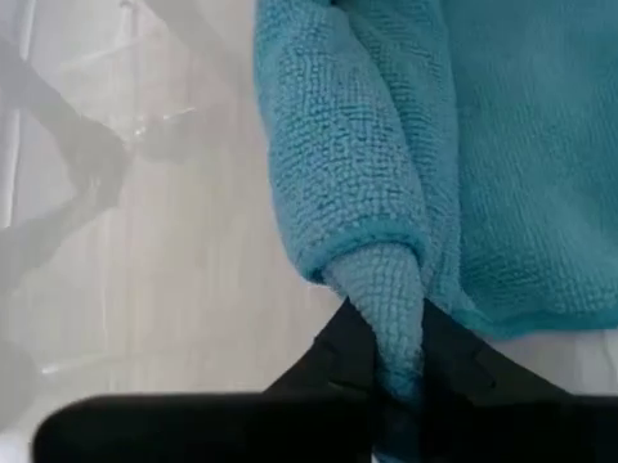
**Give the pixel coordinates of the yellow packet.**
No yellow packet in this image

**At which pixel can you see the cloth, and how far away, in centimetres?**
(581, 169), 11.9cm

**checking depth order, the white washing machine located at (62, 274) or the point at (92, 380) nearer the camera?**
White washing machine not visible

